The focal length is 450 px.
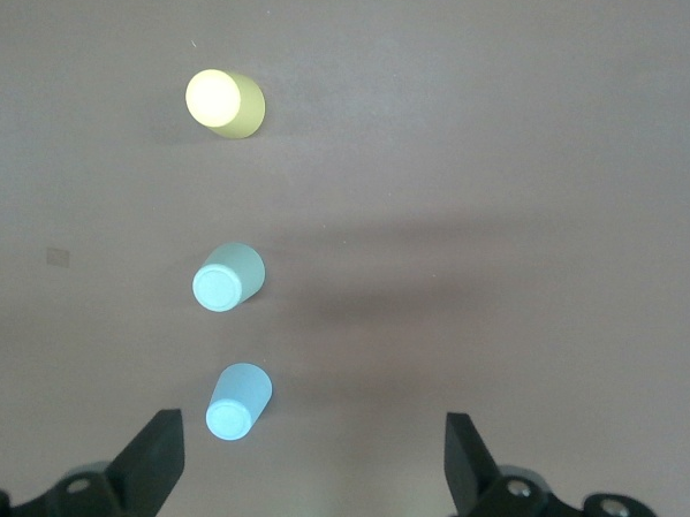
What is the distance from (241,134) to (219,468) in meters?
0.48

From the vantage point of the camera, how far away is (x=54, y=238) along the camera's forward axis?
579mm

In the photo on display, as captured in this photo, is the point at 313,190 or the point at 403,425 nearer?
the point at 313,190

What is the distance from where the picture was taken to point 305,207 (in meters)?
0.56

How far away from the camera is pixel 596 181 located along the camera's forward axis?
0.55 m

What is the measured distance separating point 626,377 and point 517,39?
465 millimetres

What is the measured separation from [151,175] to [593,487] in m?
0.76

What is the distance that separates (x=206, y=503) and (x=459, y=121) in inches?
25.62

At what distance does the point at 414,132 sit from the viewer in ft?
1.76

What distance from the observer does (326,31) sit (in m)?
0.52

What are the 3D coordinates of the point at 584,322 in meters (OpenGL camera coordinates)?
(0.318, -0.086, -0.586)

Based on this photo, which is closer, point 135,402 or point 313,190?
point 313,190

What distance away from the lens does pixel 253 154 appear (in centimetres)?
54.9

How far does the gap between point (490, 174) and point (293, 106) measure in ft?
0.83

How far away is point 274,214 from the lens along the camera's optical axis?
22.25 inches

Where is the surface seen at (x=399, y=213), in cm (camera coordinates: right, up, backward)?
(6.8, 5.6, -56.0)

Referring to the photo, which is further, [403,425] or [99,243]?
[403,425]

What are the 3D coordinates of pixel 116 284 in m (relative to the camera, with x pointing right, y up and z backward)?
(-0.303, -0.035, -0.592)

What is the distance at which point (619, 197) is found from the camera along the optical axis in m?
0.55

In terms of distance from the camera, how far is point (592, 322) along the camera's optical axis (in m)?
0.59

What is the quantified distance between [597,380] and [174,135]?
64.3 cm
